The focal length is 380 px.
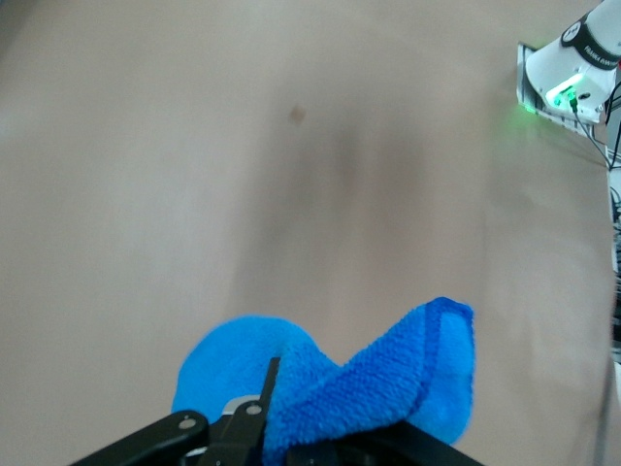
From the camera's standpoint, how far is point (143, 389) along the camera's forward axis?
0.469 m

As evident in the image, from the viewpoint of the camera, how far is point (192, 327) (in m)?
0.509

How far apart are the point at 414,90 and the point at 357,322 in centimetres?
48.8

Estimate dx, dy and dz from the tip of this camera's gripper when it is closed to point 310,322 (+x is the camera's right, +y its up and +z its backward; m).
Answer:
(0.005, -0.065, -0.397)

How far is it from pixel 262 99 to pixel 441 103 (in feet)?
1.242

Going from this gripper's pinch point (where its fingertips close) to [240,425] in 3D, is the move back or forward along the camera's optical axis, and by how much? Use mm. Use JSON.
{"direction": "back", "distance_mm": 56}

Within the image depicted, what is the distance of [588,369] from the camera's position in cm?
69.7

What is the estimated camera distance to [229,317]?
527 mm

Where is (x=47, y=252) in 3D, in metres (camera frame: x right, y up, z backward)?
(-0.344, -0.020, -0.481)

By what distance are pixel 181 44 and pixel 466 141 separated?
0.567m

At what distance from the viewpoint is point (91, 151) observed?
53.4cm

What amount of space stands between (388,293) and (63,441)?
18.62 inches

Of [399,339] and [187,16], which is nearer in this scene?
[399,339]

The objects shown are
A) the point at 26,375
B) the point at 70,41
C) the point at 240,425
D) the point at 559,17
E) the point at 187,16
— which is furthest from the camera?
the point at 559,17

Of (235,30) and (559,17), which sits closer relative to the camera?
(235,30)

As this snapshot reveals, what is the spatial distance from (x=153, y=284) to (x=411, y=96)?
597 mm

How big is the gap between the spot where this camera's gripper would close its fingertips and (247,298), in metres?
0.389

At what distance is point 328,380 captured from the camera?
118 millimetres

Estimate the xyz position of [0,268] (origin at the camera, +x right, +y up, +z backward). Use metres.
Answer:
(-0.387, -0.039, -0.461)

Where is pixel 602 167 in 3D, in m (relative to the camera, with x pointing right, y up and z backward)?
(0.683, 0.165, -0.882)

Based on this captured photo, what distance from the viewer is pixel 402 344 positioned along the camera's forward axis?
0.398ft

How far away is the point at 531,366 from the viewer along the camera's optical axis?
660mm

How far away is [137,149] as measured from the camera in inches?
21.85

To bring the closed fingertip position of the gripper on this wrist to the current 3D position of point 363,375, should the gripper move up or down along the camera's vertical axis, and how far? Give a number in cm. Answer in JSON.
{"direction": "up", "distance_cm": 2.1}

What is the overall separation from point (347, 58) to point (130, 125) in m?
0.423

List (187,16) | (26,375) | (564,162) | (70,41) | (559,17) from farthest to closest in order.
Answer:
(559,17) → (564,162) → (187,16) → (70,41) → (26,375)
